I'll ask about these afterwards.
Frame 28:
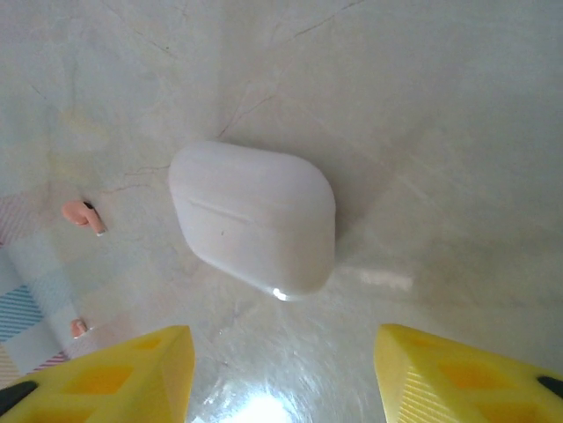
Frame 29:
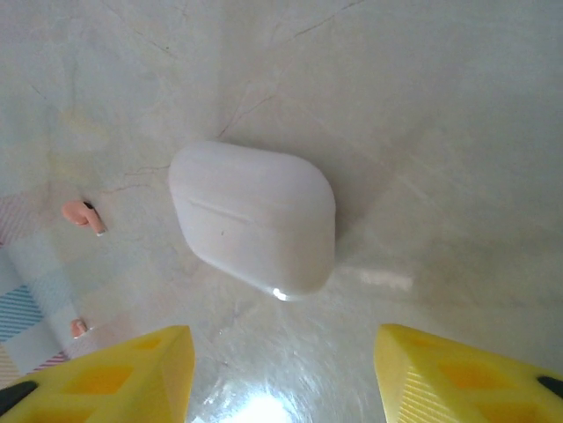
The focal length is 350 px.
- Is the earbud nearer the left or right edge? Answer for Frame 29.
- left
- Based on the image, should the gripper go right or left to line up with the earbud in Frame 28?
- left
